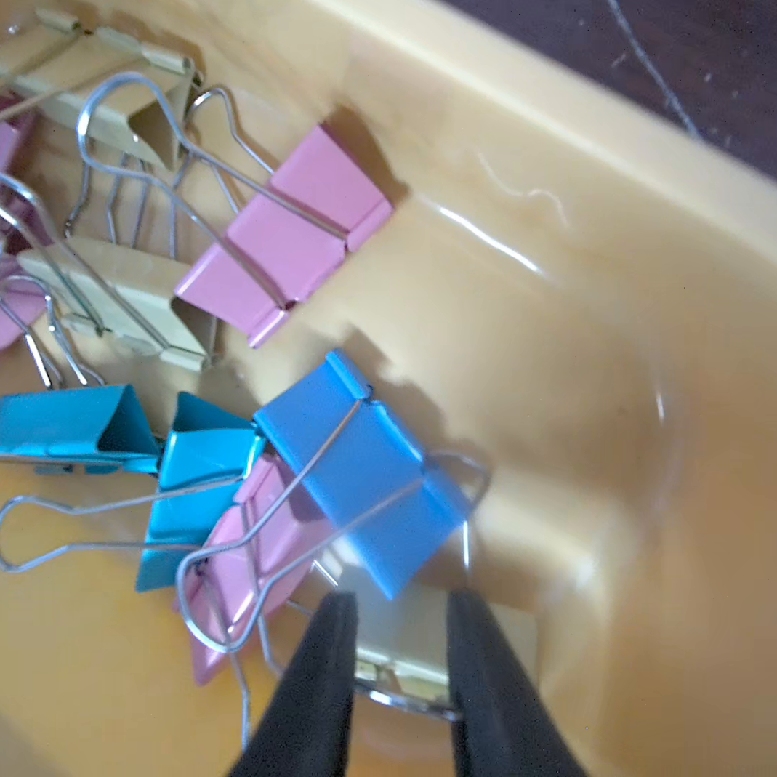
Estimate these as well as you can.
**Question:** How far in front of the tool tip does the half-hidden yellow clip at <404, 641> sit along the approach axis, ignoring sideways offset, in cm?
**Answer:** 1.2

